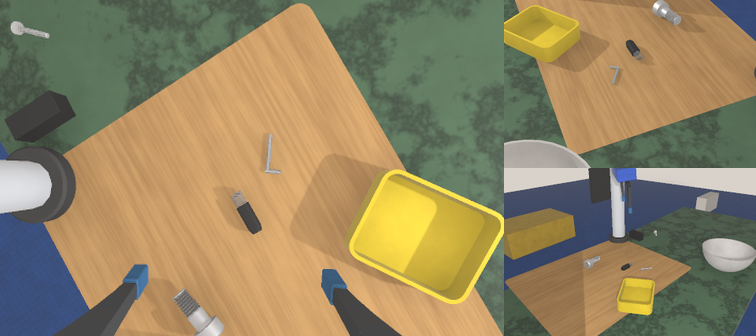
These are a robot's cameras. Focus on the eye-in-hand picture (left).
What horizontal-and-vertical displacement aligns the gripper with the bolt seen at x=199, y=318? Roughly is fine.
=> 4 cm to the left / 13 cm down.
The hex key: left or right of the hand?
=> Right.
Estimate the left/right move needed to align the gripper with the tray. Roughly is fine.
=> 19 cm to the right.
